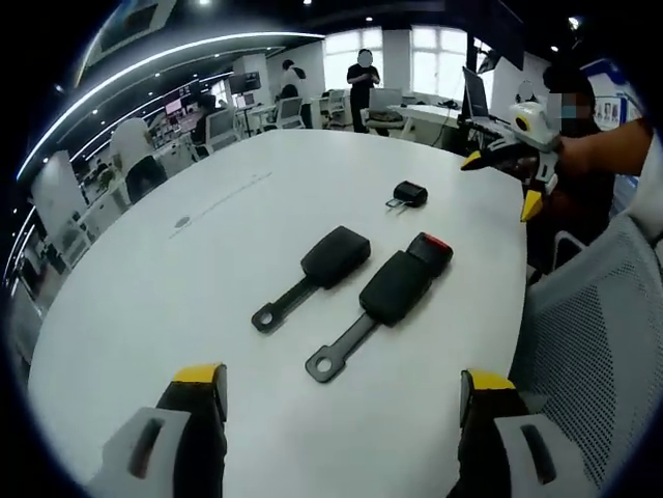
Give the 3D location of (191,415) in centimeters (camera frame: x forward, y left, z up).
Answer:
(5.4, 5.7, -5.7)

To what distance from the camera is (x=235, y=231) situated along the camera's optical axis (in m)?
0.314

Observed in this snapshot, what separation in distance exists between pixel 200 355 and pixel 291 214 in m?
0.243

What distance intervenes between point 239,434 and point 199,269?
22.0 cm

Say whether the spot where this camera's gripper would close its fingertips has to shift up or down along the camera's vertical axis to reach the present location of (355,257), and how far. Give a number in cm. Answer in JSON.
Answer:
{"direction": "up", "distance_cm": 6.6}

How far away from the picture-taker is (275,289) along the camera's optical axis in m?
0.238

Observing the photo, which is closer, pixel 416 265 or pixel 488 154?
pixel 416 265

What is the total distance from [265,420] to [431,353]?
0.526 ft

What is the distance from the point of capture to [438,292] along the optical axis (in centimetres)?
22.7

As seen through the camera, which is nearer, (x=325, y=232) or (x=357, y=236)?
(x=357, y=236)

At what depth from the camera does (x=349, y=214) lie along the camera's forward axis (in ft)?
1.075

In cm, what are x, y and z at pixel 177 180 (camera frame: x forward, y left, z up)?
(53.7, 53.5, 27.8)

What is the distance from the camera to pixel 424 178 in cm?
41.1

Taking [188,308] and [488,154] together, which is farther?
[488,154]

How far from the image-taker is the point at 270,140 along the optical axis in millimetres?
681

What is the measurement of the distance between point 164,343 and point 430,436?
0.286 m

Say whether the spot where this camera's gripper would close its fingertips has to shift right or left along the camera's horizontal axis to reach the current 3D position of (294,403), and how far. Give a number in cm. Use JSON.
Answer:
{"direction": "left", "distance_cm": 4.2}

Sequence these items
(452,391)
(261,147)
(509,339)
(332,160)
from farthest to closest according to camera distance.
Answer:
1. (261,147)
2. (332,160)
3. (509,339)
4. (452,391)

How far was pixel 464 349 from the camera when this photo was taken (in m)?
0.179

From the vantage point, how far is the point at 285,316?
215mm

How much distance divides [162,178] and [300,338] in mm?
1803

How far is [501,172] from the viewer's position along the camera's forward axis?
47.6 cm

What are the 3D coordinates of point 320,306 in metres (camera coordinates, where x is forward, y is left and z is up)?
(0.222, 0.020, -0.043)

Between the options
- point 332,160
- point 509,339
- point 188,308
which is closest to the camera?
point 509,339

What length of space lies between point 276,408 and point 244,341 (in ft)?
0.245

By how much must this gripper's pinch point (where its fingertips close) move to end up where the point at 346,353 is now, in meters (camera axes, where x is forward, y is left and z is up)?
(0.069, -0.002, -0.020)

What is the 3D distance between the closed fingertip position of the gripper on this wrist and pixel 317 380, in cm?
7.0
